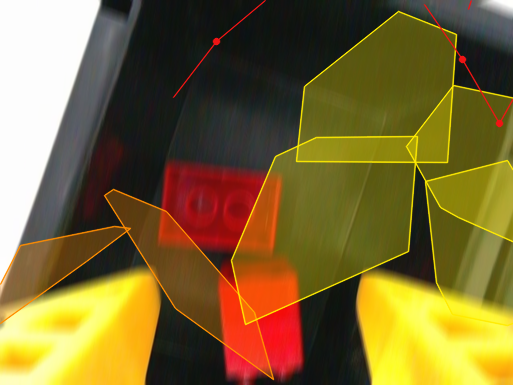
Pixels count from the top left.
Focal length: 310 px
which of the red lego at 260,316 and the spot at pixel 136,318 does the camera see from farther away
the red lego at 260,316
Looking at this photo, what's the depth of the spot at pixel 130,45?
0.082 metres
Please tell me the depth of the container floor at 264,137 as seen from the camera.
0.156 metres
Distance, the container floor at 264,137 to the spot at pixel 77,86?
0.093 metres
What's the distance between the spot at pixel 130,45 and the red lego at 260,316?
0.104 metres
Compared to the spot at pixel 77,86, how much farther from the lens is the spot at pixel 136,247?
0.072 metres
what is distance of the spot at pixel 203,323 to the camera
0.155 metres
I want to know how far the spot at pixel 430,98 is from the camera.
0.127 metres
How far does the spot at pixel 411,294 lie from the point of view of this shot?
0.077 metres
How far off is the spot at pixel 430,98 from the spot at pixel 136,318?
0.132 metres
